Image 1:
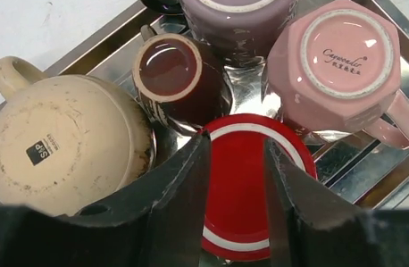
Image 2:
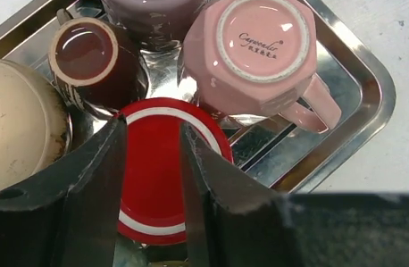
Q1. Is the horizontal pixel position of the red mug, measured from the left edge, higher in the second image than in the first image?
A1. no

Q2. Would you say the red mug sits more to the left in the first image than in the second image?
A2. no

